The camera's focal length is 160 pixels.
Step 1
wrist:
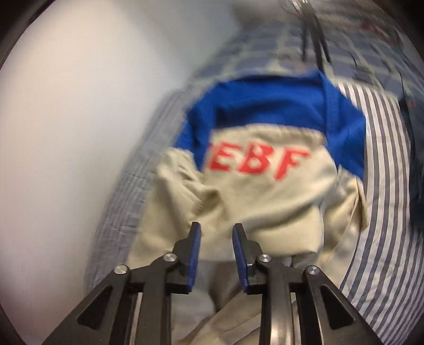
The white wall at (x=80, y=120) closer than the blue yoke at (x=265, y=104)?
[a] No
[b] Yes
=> a
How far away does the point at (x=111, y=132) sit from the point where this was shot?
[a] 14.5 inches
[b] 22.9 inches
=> a
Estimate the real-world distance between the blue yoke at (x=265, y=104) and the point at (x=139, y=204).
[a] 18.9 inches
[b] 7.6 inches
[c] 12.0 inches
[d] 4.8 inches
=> c
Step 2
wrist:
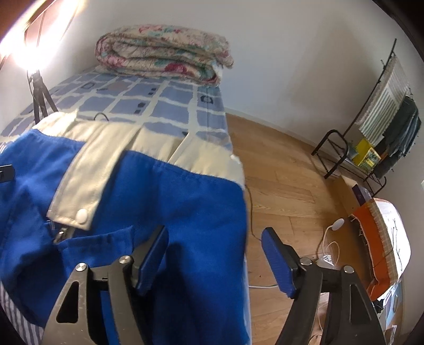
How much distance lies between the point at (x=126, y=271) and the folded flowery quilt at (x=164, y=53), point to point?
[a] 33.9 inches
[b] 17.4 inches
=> a
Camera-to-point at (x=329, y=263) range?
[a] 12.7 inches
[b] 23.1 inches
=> b
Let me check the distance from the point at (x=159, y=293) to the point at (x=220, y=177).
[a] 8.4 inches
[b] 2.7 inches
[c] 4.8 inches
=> c
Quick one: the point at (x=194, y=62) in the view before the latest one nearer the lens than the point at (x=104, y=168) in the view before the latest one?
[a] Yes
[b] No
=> b
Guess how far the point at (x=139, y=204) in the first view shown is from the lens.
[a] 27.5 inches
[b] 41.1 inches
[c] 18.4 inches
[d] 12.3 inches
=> d
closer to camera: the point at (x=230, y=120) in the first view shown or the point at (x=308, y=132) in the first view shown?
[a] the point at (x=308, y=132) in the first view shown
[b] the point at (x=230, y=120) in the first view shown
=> a
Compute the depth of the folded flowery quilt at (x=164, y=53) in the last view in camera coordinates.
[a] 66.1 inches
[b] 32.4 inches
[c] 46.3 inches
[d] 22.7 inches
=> d
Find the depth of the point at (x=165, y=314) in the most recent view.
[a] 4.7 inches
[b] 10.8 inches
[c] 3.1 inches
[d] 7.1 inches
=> c
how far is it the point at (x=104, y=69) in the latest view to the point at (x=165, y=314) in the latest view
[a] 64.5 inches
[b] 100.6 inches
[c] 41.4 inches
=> c
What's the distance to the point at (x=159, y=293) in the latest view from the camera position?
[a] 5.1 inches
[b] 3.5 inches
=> b
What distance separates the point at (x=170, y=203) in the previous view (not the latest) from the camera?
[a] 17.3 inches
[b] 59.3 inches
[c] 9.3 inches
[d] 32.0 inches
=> c
